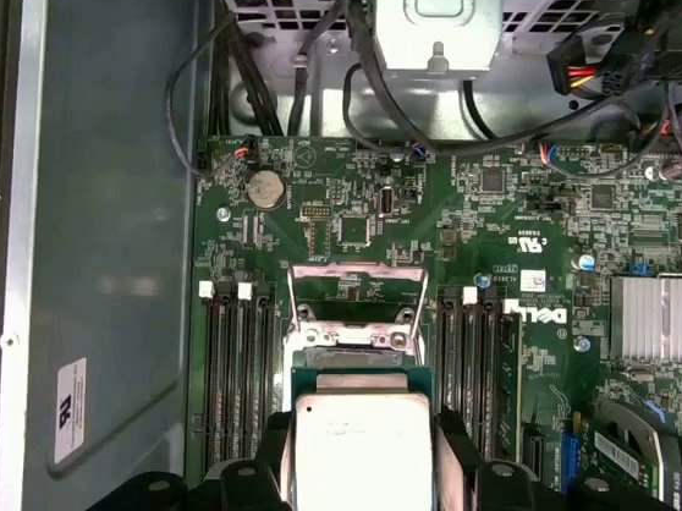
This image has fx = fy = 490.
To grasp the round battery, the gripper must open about 2.3 centimeters.
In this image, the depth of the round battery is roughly 26.2 centimeters.
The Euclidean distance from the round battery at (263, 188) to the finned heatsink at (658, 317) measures 21.3 centimeters.
